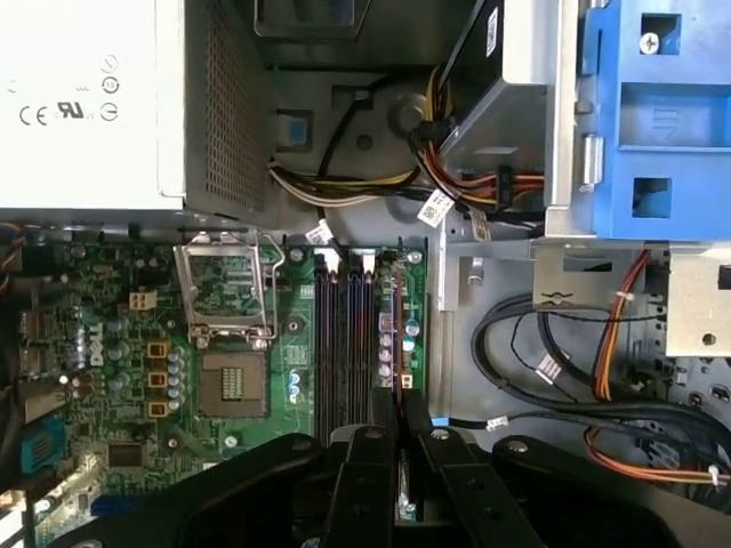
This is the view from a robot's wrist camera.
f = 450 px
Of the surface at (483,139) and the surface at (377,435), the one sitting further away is the surface at (483,139).
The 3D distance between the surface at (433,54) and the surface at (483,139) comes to 7.7 cm.
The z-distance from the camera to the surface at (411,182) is 26.9 cm.
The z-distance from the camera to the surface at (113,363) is 27.5 cm.
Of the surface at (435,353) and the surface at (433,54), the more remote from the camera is the surface at (435,353).
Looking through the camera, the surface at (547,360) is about 29.2 cm away.
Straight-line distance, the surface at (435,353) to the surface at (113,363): 20.1 cm.
